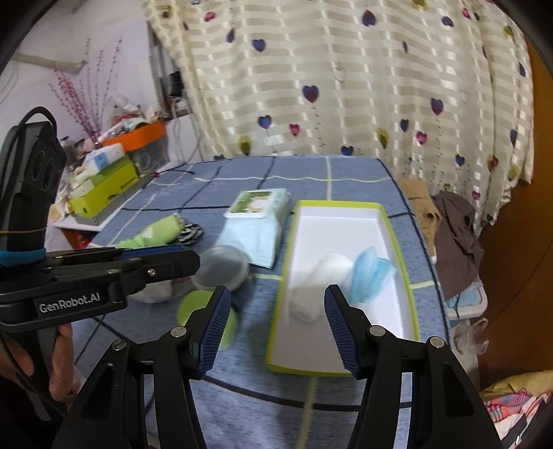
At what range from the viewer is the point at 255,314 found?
0.25 metres

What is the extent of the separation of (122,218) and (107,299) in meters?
0.56

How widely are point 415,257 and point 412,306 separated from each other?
0.11m

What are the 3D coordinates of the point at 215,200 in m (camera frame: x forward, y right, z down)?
(0.480, -0.140, -0.081)

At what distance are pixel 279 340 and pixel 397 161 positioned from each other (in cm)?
68.4

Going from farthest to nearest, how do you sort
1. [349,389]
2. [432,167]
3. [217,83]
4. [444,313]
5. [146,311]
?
[432,167]
[217,83]
[146,311]
[444,313]
[349,389]

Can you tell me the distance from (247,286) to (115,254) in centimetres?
18.2

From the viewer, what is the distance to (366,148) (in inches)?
25.47

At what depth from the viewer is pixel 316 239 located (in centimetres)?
33.9

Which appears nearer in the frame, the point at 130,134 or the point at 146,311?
the point at 146,311

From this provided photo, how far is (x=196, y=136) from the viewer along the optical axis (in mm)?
786

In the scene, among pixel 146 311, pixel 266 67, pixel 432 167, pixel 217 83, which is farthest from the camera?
pixel 432 167

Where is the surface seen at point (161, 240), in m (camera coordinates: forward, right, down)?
(0.352, -0.209, 0.010)

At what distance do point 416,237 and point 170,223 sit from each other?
0.43m

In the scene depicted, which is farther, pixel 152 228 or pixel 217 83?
pixel 217 83

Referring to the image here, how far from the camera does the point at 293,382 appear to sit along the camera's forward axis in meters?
0.18

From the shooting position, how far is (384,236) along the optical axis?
0.31 metres

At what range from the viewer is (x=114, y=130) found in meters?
0.61

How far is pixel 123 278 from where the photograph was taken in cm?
8.5

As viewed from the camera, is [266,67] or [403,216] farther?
[266,67]

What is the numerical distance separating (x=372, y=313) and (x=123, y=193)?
77.4cm

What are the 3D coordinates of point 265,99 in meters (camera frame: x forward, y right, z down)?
(0.578, -0.032, -0.431)

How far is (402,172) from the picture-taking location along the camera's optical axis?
2.107 ft
